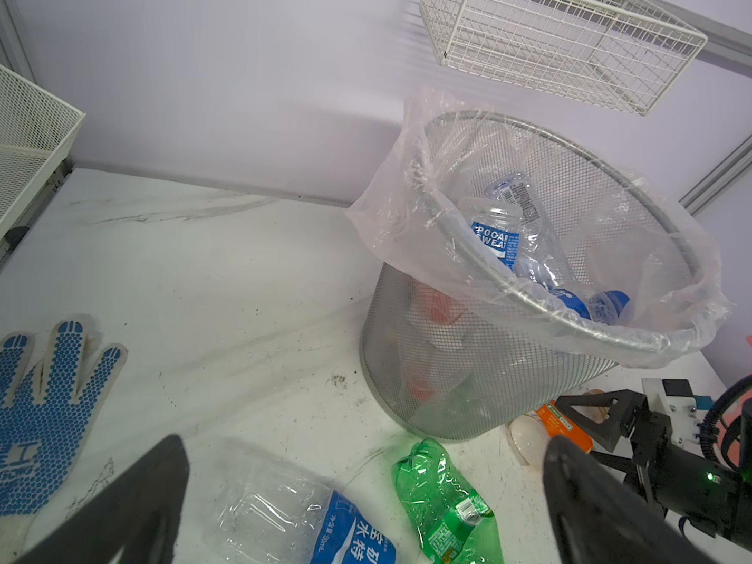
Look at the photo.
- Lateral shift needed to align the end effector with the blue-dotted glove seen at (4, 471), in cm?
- About 32.0 cm to the left, I think.
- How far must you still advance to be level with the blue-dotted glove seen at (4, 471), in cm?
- Roughly 14.3 cm.
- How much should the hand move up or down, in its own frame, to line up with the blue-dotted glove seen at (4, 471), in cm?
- Go 21.4 cm down.
